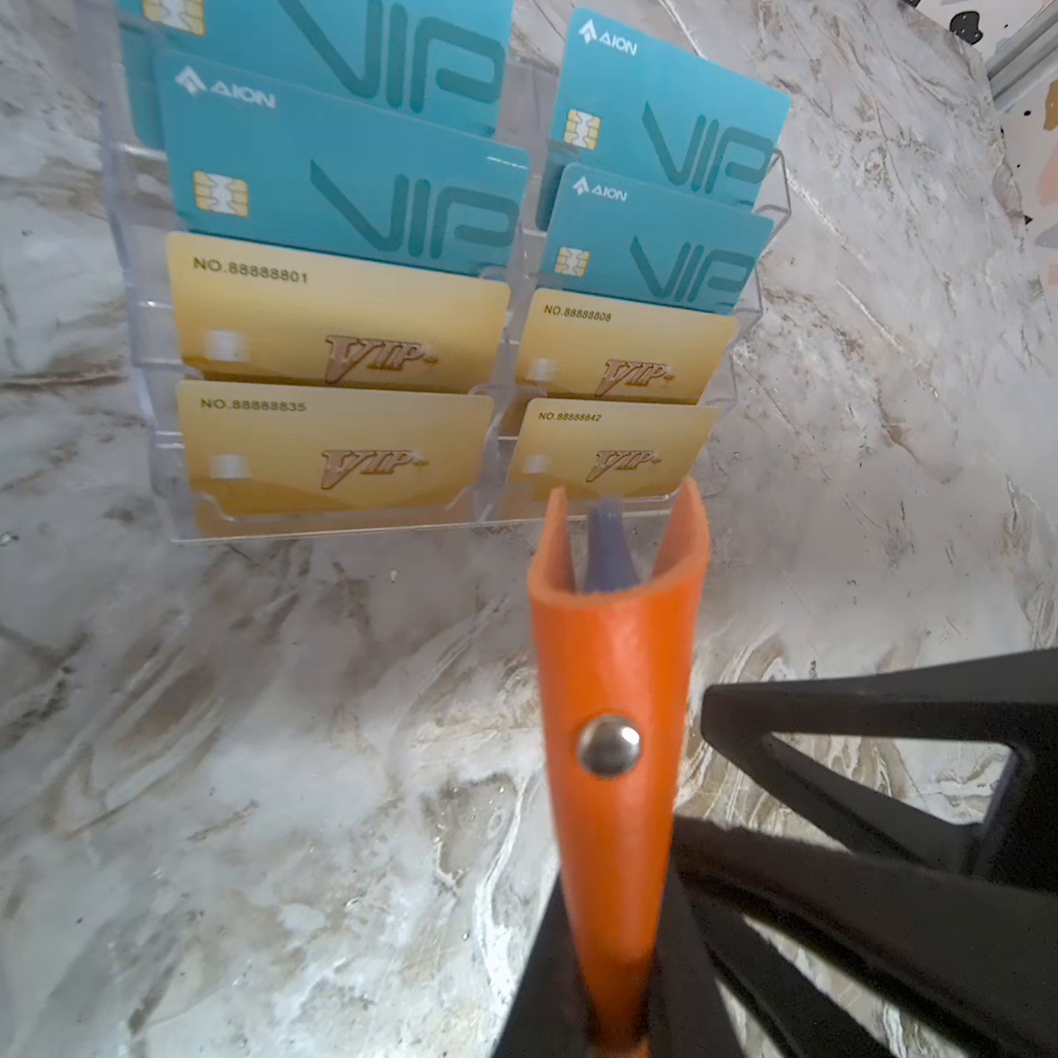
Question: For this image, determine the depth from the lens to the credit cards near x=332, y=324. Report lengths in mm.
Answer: about 170 millimetres

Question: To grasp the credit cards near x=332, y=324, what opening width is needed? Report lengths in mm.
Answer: about 36 millimetres

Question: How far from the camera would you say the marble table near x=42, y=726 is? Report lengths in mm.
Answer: about 166 millimetres

